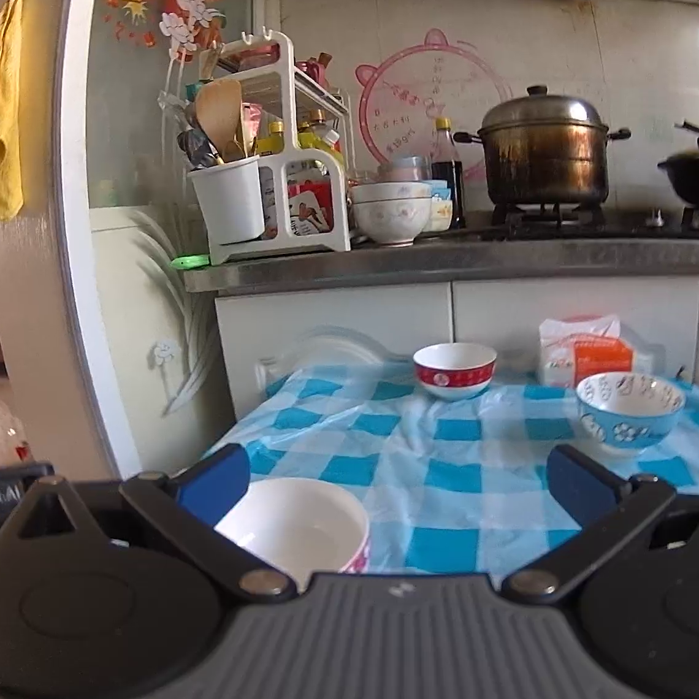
If the steel pot at (544, 141) were shoved to the left across the picture, would it head toward the edge or the middle?
Answer: The middle.
Relative to the blue cartoon bowl at (618, 393), is the camera's pointing error a leftward one?
Answer: Yes.
